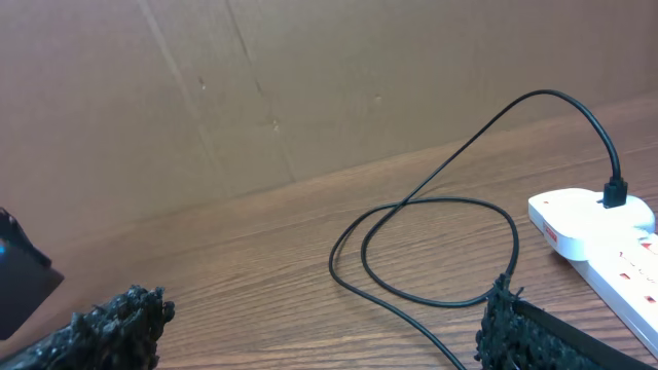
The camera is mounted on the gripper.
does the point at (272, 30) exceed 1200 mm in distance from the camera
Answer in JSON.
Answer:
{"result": false}
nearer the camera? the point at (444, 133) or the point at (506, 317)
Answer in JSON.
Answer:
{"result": "point at (506, 317)"}
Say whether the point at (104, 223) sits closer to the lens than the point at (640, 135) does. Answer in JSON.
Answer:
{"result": false}
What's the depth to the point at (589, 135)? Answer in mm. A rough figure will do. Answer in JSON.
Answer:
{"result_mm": 479}
